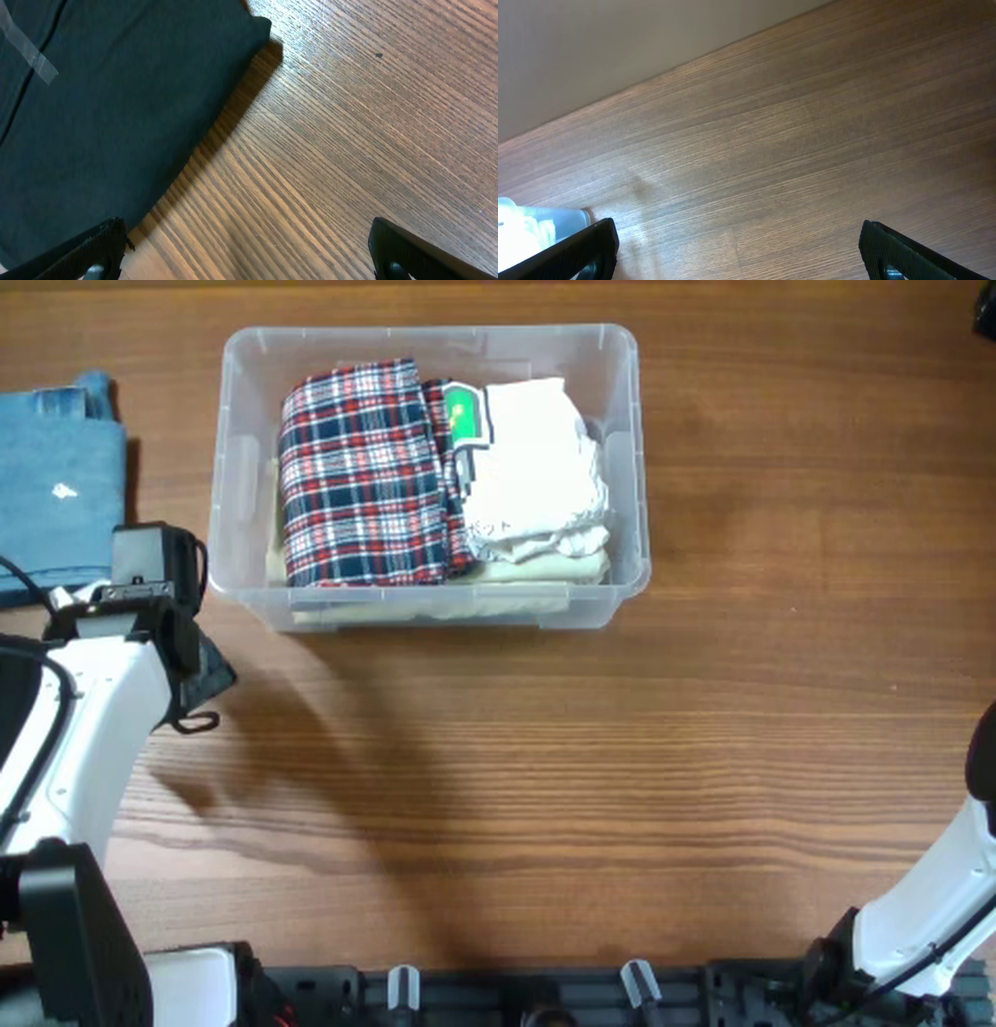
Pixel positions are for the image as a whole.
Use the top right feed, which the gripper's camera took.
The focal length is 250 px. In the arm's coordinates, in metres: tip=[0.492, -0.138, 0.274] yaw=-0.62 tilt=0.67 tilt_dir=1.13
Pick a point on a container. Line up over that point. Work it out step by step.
Container: at (537, 221)
Going straight down, the gripper lands at: (771, 206)
Gap right in the image ≈ -0.307 m
Gap up in the image ≈ -0.023 m
Image right, in the arm's axes = (cos(yaw), sin(yaw)) = (cos(-0.62), sin(-0.62)) = (0.814, -0.581)
Image up, in the arm's axes = (-sin(yaw), cos(yaw)) = (0.581, 0.814)
Move = gap right × image right + gap up × image up = -0.307 × (0.814, -0.581) + (-0.023) × (0.581, 0.814) = (-0.263, 0.160) m
Target = tip + move = (0.492, -0.138) + (-0.263, 0.160) = (0.229, 0.022) m
Distance to move = √((-0.263)² + 0.160²) = 0.308 m
Already lined up (within 0.02 m)? 0.308 ≥ 0.02, so no
